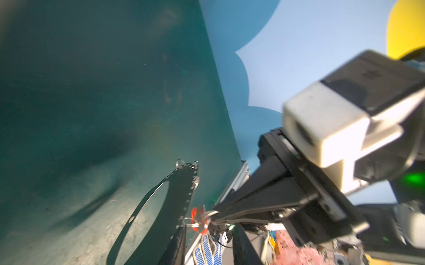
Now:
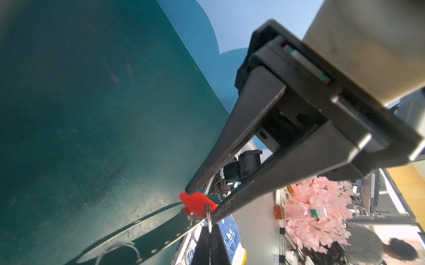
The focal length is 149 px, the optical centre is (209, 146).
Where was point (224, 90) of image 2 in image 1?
[242, 135]
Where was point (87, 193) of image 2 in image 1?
[115, 191]
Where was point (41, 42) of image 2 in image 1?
[130, 57]
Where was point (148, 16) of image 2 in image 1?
[203, 60]
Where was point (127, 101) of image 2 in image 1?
[170, 120]
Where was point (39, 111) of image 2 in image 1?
[109, 108]
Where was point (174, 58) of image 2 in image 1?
[212, 97]
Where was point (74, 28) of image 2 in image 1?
[154, 53]
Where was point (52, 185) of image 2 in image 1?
[93, 174]
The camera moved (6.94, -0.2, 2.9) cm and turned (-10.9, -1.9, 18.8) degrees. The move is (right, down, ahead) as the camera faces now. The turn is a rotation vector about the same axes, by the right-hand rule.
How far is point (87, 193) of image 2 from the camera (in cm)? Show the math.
Match in image 1: (115, 191)
Lens distortion: small
With the camera's turn undone = (115, 191) rotated by (10.9, 1.9, -18.8) degrees = (140, 186)
Parallax in x = 140 − 87 = 53 px
Pixels from centre = 140 − 209 = -69 px
Depth = (focal length × move right − pixels from centre × move ahead) / parallax = (149 × 6.94 − (-69) × 2.9) / 53 = (1034.06 − (-200.1)) / 53 = 1234.16 / 53 = 23.3 cm
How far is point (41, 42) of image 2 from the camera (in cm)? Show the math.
Match in image 1: (130, 57)
Lens distortion: small, but non-square pixels can throw off triangulation
Depth ≈ 24.4 cm
